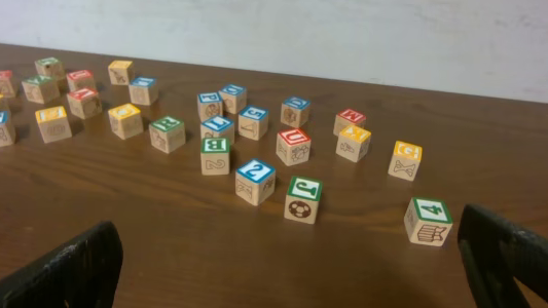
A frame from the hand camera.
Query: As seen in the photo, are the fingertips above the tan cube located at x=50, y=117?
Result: No.
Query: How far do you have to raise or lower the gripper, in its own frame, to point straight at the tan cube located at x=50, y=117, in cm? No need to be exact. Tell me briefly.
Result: Shift 9 centimetres down.
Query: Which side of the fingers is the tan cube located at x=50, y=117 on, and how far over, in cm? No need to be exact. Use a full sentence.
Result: Taken left-right from the claw, the tan cube located at x=50, y=117 is located 27 centimetres left.
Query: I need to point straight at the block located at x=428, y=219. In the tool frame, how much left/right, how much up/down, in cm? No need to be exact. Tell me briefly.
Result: Shift 13 centimetres right and 13 centimetres down.
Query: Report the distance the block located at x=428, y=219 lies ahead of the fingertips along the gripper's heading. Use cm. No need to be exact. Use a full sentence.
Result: In the gripper's forward direction, the gap from the tips to the block located at x=428, y=219 measures 16 centimetres.
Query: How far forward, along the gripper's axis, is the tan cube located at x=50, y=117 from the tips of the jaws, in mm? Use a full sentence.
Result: Along where the gripper points, the separation between its tips and the tan cube located at x=50, y=117 is 282 millimetres.
